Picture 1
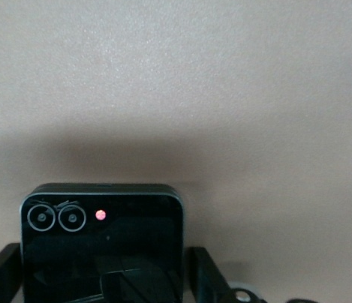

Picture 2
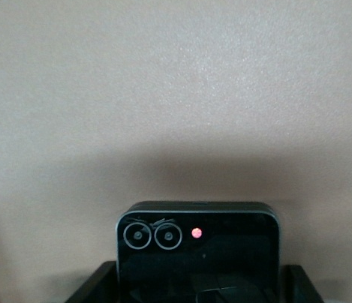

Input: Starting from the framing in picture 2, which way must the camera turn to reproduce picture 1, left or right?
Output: right
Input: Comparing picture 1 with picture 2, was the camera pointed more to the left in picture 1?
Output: no
